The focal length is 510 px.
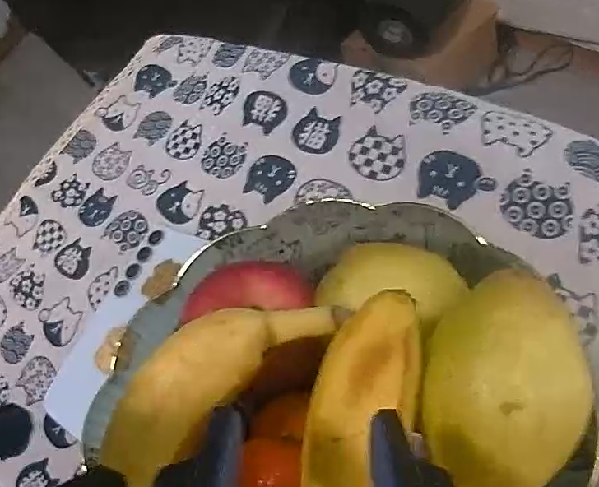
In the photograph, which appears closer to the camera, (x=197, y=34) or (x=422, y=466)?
(x=422, y=466)

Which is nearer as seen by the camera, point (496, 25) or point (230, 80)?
point (230, 80)

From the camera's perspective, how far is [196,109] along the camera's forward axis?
1.356 feet

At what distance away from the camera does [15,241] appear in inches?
16.47

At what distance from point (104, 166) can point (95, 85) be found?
96.8 centimetres

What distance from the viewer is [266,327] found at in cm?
18.8

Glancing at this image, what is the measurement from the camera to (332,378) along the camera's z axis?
6.05 inches

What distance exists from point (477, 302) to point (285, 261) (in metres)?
0.122

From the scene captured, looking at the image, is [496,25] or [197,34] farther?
[496,25]

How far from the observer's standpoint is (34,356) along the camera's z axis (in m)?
0.349

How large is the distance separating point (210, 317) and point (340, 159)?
0.172 meters

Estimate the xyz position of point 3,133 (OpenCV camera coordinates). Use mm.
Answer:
(-1030, -410, 1539)

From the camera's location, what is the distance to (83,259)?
1.242 feet

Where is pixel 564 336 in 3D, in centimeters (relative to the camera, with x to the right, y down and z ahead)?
(8.5, 2.8, 14.5)

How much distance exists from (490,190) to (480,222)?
0.062 feet

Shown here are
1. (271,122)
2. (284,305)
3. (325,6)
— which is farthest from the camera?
(325,6)

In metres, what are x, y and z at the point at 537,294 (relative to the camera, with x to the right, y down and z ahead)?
(0.078, 0.015, 0.153)

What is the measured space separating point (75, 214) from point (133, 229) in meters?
0.079

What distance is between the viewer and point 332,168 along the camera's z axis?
1.081 ft

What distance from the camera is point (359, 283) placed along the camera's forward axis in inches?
7.99

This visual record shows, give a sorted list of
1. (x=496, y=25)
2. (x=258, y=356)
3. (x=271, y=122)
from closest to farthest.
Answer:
(x=258, y=356) → (x=271, y=122) → (x=496, y=25)

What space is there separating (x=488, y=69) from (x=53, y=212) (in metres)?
0.727

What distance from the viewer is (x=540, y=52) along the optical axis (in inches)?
30.79
